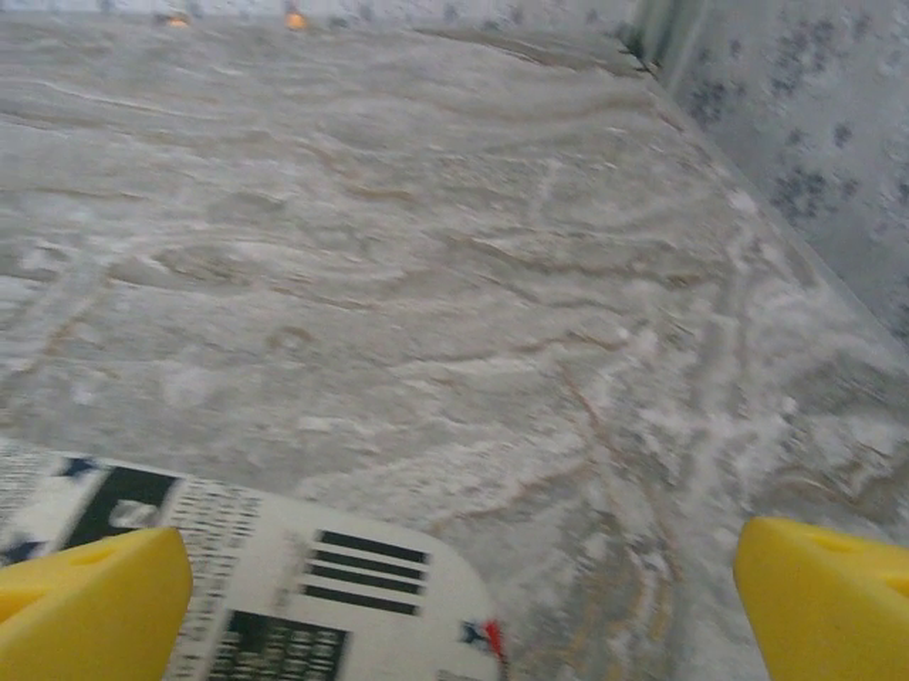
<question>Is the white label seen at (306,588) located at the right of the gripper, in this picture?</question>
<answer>No.</answer>
